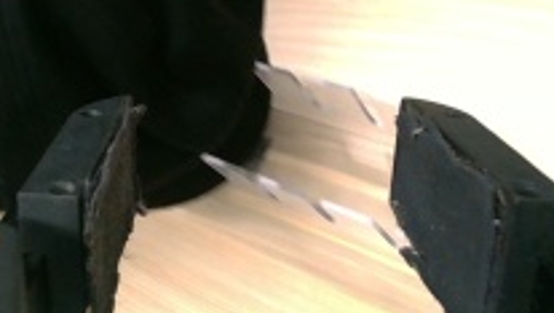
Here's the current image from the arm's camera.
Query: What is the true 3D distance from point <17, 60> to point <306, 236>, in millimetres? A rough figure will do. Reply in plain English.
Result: In the real scene, point <17, 60> and point <306, 236> are separated by 218 millimetres, point to point.
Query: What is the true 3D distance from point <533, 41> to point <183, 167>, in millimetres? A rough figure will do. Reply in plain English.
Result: In the real scene, point <533, 41> and point <183, 167> are separated by 230 millimetres, point to point.
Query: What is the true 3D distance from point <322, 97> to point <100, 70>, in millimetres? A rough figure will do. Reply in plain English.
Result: In the real scene, point <322, 97> and point <100, 70> are separated by 162 millimetres, point to point.
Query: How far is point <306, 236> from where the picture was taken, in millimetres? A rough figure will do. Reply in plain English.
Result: The depth of point <306, 236> is 371 millimetres.
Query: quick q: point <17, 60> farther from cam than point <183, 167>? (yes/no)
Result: no
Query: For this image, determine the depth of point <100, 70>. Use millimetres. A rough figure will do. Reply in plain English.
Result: Point <100, 70> lies at roughly 226 millimetres from the camera.
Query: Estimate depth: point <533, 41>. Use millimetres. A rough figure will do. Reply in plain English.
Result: From the lens, point <533, 41> is about 368 millimetres away.
